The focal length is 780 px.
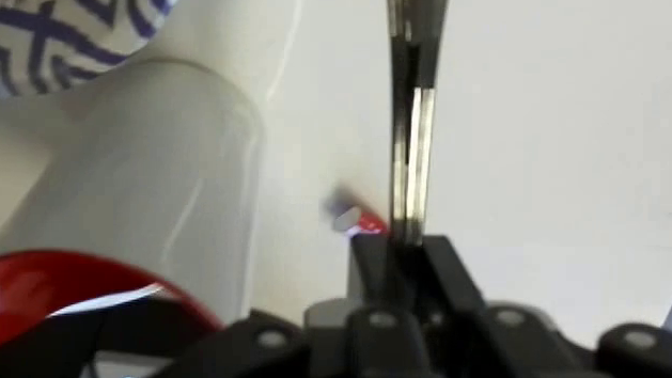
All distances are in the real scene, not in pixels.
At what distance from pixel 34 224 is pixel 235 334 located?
118 mm

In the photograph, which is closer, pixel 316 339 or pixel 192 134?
pixel 316 339

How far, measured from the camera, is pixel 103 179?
0.230 metres

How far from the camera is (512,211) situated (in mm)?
321

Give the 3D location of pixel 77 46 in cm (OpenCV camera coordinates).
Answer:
(-8.5, -4.7, 25.1)

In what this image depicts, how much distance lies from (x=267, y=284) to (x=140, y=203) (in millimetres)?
146

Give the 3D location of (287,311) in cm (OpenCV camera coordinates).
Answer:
(-2.3, 5.9, 37.4)

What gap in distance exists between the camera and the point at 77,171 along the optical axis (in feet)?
0.773

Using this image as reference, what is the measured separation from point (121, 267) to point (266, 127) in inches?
4.42

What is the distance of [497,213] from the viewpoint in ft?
1.054

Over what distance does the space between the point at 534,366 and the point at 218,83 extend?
0.650 ft

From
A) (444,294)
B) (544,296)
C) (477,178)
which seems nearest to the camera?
(444,294)

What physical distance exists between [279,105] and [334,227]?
0.063 meters

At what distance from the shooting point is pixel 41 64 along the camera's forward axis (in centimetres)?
25.4

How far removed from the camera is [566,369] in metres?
0.113

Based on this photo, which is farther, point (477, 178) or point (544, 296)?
point (544, 296)

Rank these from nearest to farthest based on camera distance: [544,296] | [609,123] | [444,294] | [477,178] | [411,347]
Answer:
[411,347] < [444,294] < [609,123] < [477,178] < [544,296]

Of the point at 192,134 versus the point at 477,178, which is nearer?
the point at 192,134

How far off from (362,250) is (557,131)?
0.157m

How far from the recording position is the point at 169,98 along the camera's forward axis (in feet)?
0.887

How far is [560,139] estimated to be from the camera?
29.6 centimetres

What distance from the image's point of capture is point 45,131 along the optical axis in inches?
12.45

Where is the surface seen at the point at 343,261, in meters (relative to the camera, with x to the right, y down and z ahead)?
(0.003, 0.032, 0.348)
